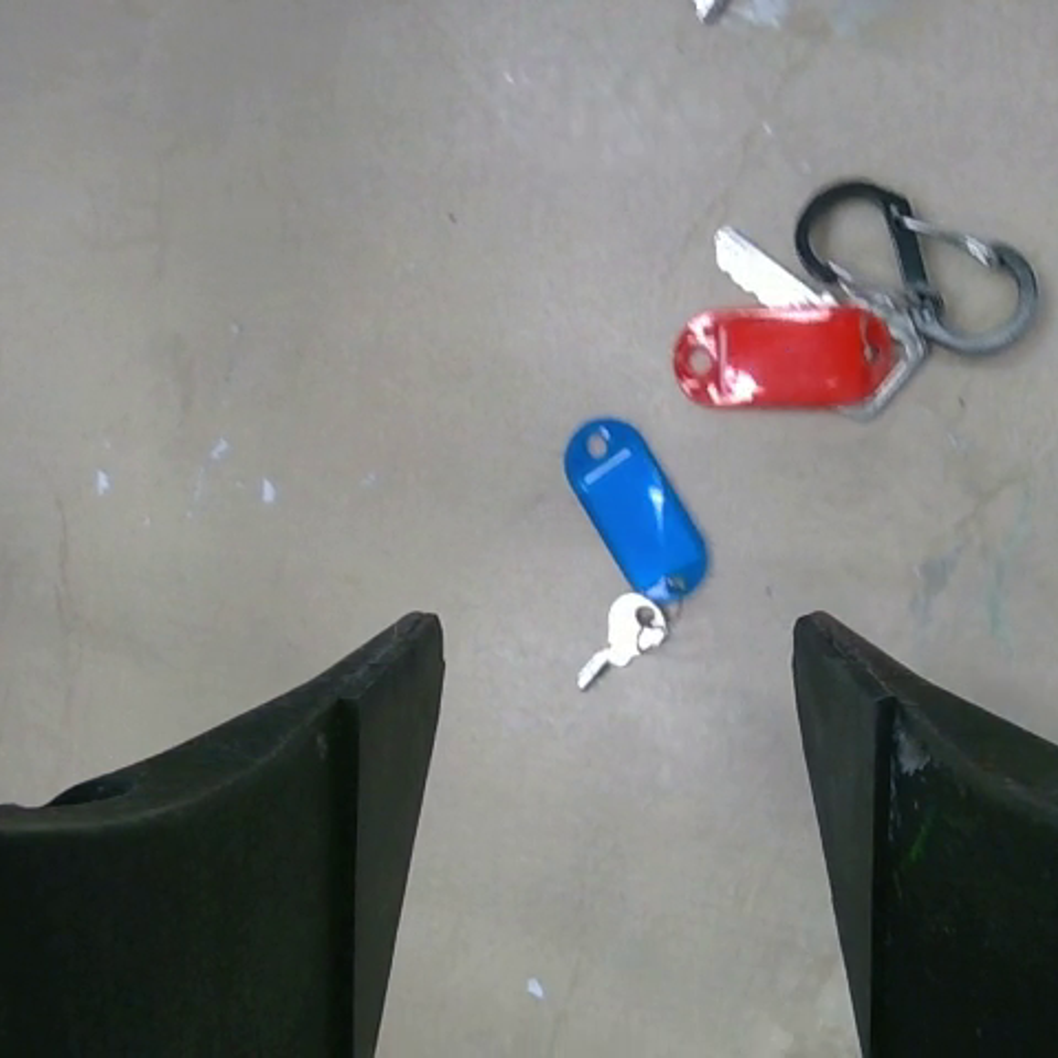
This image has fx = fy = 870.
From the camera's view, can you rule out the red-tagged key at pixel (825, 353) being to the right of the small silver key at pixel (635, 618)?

No.

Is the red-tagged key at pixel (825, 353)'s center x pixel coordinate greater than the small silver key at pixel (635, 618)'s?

Yes.

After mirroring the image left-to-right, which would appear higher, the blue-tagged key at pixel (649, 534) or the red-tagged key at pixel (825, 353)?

The red-tagged key.

